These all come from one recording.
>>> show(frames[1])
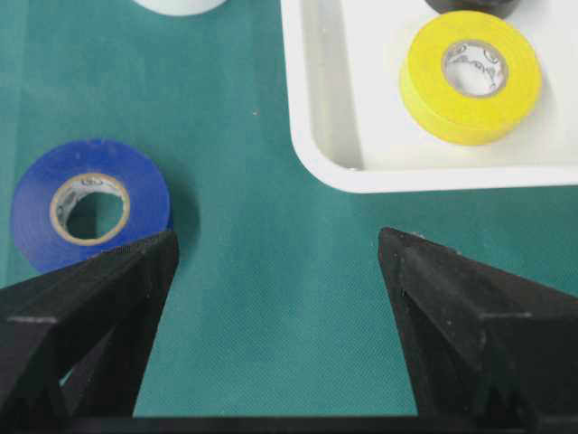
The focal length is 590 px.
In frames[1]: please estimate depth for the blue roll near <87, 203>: Around 298 mm.
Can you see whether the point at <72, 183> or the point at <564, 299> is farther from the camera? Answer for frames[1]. The point at <72, 183> is further.
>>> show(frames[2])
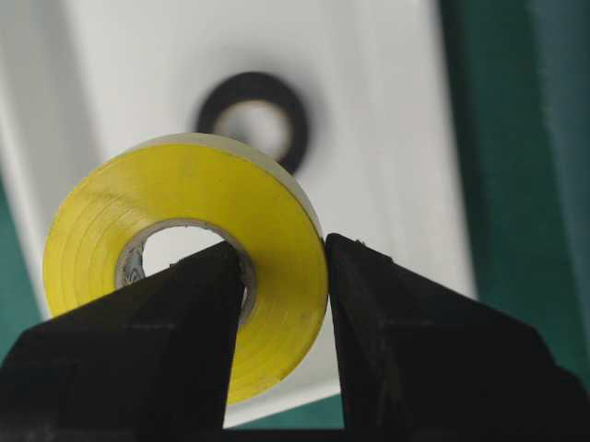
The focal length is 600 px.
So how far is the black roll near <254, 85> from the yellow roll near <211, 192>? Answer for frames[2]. They're about 190 mm apart.
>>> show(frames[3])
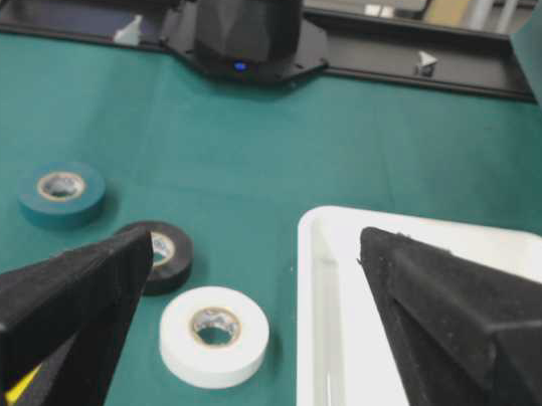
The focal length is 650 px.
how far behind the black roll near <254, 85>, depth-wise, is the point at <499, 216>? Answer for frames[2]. Close to 65 mm.
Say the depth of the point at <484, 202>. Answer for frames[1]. Somewhere near 316 mm.
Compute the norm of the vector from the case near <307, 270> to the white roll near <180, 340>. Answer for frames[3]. 105 mm or so.
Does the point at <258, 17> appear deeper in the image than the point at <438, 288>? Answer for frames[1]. Yes.
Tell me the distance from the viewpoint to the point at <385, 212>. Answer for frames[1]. The point at <385, 212> sits about 309 mm away.
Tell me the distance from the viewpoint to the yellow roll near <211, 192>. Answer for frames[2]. The camera is 140 mm from the yellow roll near <211, 192>.
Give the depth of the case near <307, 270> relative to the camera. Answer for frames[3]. I'd estimate 478 mm.
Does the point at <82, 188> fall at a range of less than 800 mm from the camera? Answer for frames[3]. Yes.
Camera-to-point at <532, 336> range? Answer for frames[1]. Somewhere near 83 mm.
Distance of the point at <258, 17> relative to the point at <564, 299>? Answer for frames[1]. It's about 290 mm.
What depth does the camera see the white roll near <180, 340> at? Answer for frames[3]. 440 mm from the camera.
